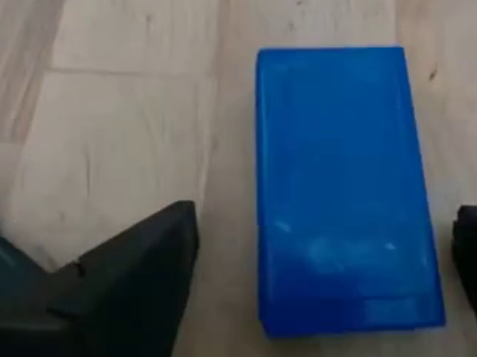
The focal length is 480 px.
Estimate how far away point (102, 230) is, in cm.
11.1
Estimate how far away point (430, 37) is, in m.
0.131
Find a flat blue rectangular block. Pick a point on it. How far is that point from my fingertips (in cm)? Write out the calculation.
Where the fingertips would meet: pixel (320, 218), depth: about 10.9 cm
Flat blue rectangular block: pixel (345, 184), depth: about 9.7 cm
Ahead = object depth - fingertip depth = 9.7 - 10.9 = -1.2 cm
Right of the fingertips: about 0.4 cm
Down from the fingertips: about -0.9 cm
Total distance = sqrt(ahead^2 + right^2 + down^2) = sqrt((-1.2)^2 + 0.4^2 + (-0.9)^2) = 1.6 cm
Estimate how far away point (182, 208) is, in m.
0.100
